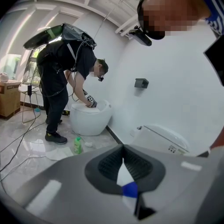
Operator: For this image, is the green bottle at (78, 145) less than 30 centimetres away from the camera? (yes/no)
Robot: no
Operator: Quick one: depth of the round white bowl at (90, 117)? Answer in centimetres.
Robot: Maybe 95.2 centimetres.
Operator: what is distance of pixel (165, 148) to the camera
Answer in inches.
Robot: Its depth is about 12.0 inches.
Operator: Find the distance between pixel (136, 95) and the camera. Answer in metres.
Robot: I'd estimate 0.961 metres.
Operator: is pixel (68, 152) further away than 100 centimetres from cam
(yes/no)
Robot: no
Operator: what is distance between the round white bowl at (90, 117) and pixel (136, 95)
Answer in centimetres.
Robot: That's roughly 78.1 centimetres.
